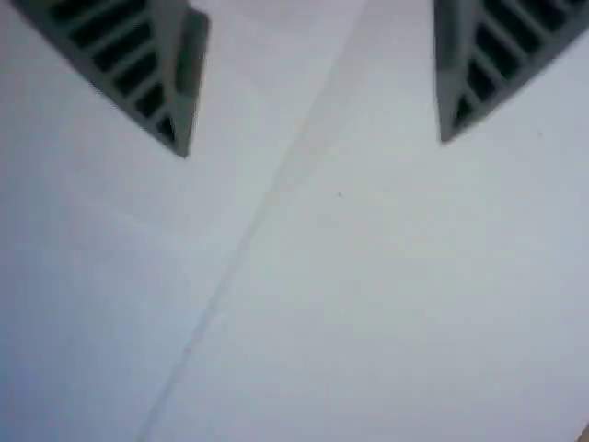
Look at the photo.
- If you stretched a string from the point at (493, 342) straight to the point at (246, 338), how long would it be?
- Going straight from the point at (493, 342) to the point at (246, 338) covers 15.6 centimetres.
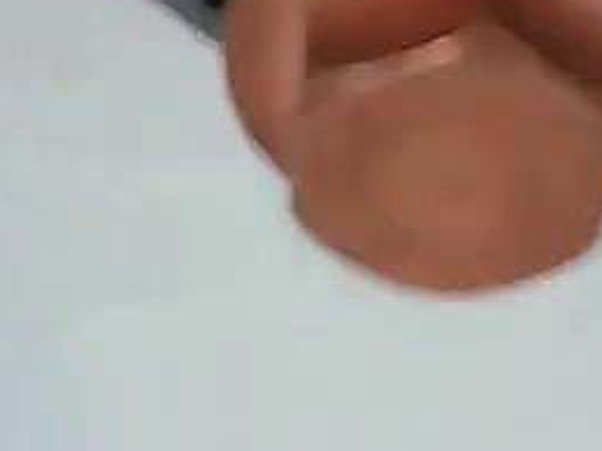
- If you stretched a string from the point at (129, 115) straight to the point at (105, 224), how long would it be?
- Going straight from the point at (129, 115) to the point at (105, 224) covers 3.8 centimetres.
